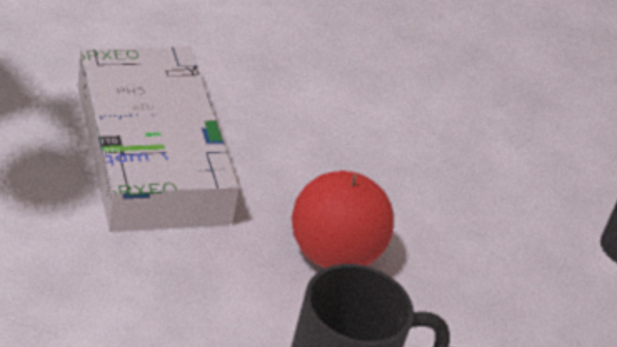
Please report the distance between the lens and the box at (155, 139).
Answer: around 92.6 cm
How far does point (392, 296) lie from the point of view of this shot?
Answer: around 76.5 cm
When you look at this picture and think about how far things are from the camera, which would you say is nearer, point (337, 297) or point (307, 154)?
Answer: point (337, 297)
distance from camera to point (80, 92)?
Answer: around 100.7 cm
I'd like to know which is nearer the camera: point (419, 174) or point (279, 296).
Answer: point (279, 296)
